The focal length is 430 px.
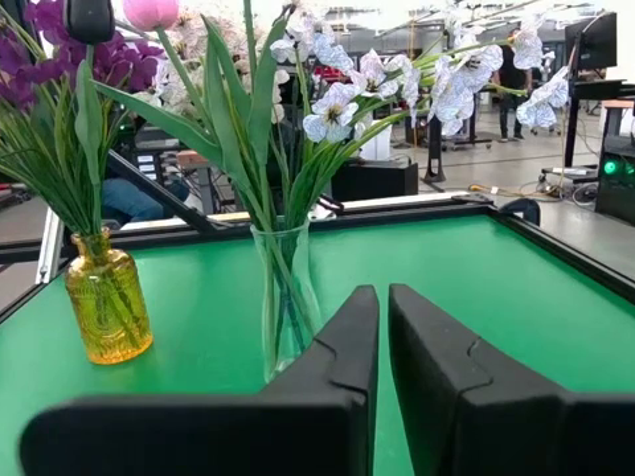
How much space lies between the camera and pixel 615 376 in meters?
0.346

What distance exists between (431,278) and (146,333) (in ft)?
1.163

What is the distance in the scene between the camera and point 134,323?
452 millimetres

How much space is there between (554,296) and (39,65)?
558mm

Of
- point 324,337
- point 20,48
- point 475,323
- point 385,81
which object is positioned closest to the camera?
point 324,337

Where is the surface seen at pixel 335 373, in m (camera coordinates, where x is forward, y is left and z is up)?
(0.063, -0.003, -0.020)

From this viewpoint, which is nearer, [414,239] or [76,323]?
[76,323]

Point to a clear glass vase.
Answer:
(283, 314)

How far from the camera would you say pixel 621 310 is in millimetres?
444

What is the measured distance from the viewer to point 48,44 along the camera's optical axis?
0.361 metres

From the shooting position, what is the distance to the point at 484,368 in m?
0.064

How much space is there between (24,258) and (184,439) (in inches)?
36.59

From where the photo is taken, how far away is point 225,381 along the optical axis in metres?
0.400

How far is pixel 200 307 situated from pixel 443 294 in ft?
1.003

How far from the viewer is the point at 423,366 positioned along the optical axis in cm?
7.6

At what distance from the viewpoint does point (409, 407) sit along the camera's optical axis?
0.087 m

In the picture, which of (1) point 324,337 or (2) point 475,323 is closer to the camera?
(1) point 324,337

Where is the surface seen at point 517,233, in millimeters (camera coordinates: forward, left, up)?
(698, -333, 8)
